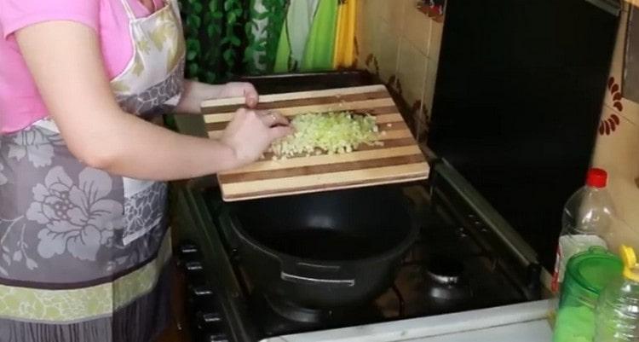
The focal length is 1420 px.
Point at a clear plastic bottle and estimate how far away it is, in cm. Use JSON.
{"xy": [584, 222], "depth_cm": 208.9}
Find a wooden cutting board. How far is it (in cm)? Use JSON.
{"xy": [323, 166], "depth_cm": 218.9}
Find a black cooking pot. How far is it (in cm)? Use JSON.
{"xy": [325, 244], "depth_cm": 227.4}
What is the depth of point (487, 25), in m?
2.348
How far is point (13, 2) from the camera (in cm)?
184.3
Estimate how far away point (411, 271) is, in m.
2.263
